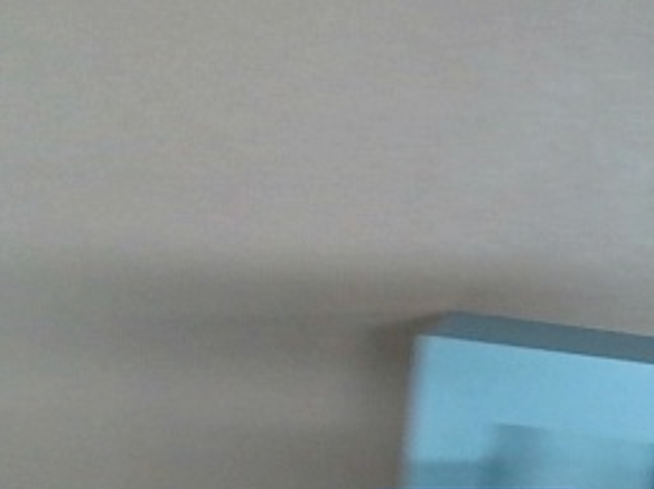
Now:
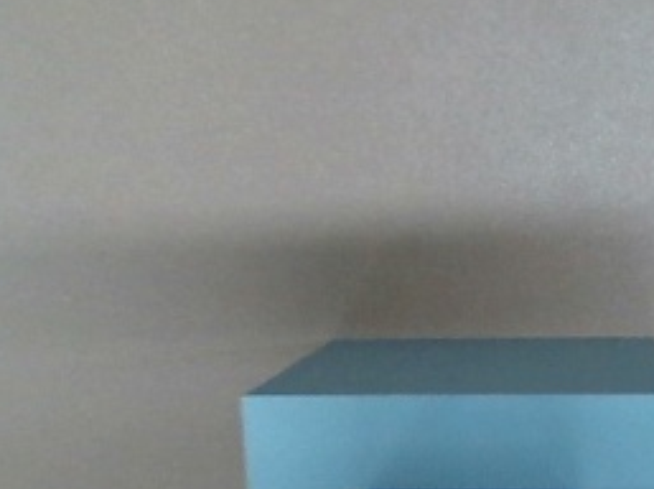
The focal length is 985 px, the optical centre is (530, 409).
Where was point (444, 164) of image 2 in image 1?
[543, 185]
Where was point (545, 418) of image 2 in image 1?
[649, 394]
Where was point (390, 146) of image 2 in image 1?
[498, 167]
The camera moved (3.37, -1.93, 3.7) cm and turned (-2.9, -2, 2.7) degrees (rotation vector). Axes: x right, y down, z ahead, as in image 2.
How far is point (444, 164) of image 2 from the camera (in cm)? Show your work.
Match in image 1: (543, 185)
Lens distortion: small
Without the rotation = (543, 185) rotated by (2.9, 2, -2.7) degrees = (566, 131)
Parallax in x = 566 - 444 = 122 px
Pixels from centre = 566 - 530 = 36 px
Depth = (focal length * move right - pixels from centre * move ahead) / parallax = (985 * 3.37 - 36 * 3.7) / 122 = (3319.45 - 133.2) / 122 = 3186.25 / 122 = 26.1 cm
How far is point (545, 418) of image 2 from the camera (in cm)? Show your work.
Match in image 1: (649, 394)
Lens distortion: small
Without the rotation = (649, 394) rotated by (2.9, 2, -2.7) degrees = (682, 337)
Parallax in x = 682 - 545 = 137 px
Pixels from centre = 682 - 530 = 152 px
Depth = (focal length * move right - pixels from centre * move ahead) / parallax = (985 * 3.37 - 152 * 3.7) / 137 = (3319.45 - 562.4) / 137 = 2757.05 / 137 = 20.1 cm
